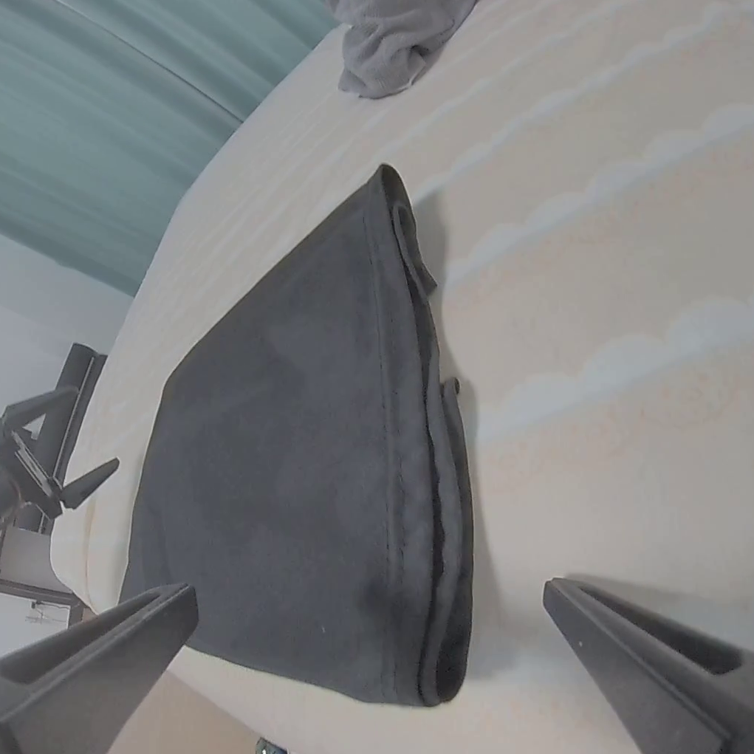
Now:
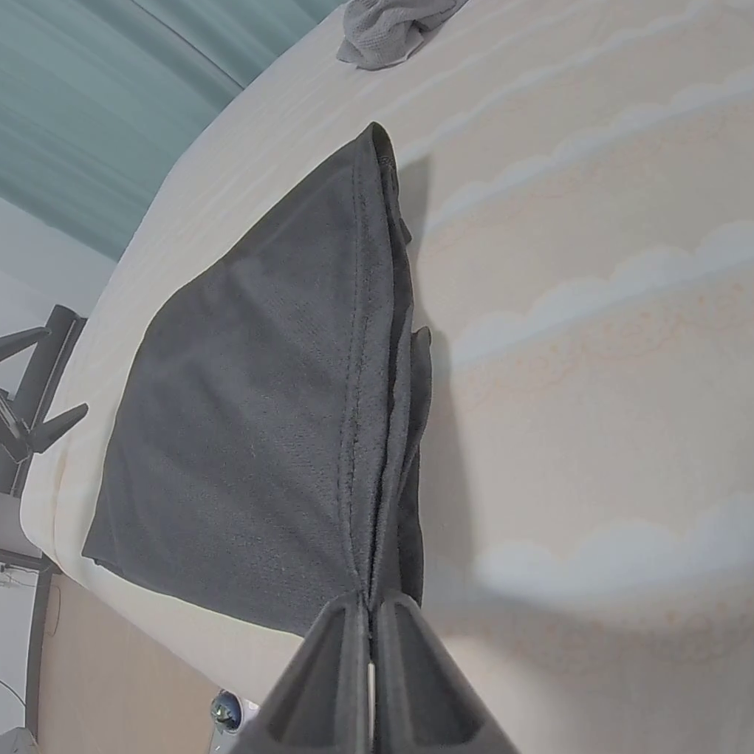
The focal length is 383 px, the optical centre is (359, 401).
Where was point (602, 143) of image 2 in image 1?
[636, 178]
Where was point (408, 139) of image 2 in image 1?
[423, 177]
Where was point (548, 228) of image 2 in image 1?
[591, 277]
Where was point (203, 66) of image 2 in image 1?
[201, 101]
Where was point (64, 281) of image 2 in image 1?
[80, 320]
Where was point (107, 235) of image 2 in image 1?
[119, 269]
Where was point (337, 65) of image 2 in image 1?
[339, 94]
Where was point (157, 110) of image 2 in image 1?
[159, 147]
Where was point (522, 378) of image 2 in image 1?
[578, 447]
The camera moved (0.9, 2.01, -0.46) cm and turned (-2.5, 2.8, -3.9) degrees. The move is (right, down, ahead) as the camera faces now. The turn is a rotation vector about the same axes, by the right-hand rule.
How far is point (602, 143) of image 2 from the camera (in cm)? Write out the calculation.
Match in image 1: (636, 178)
Lens distortion: too large to triangulate
Depth ~ 12.1 cm
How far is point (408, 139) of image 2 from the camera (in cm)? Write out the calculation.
Match in image 1: (423, 177)
Lens distortion: too large to triangulate
Depth ~ 21.1 cm
